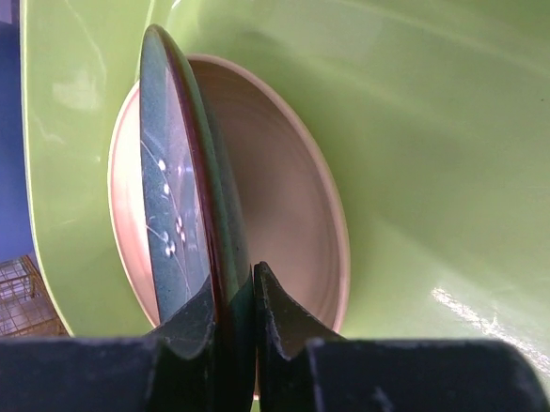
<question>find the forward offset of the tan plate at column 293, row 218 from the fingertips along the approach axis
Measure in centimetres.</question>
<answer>Approx. 3.3 cm</answer>
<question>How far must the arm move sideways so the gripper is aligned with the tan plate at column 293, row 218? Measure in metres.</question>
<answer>Right by 0.025 m</answer>
